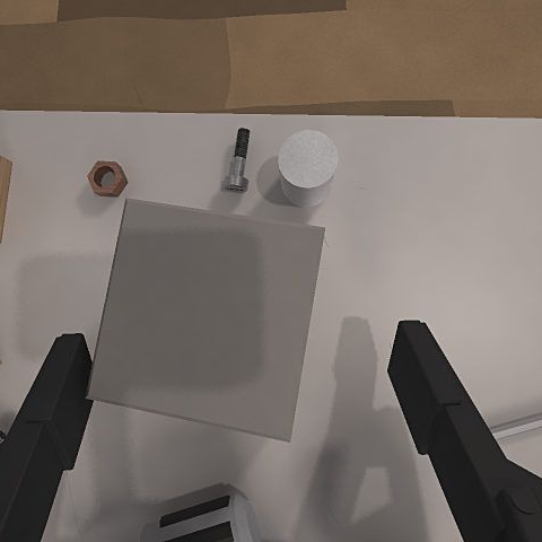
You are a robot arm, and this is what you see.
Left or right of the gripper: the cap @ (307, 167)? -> right
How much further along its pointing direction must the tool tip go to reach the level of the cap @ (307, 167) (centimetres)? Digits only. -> 4.3
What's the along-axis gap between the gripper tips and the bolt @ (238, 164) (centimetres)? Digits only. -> 6.7
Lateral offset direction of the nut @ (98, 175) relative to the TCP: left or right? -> left
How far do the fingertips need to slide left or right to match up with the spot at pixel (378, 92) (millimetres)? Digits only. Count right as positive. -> 56
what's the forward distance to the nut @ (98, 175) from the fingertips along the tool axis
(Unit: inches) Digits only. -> 3.0
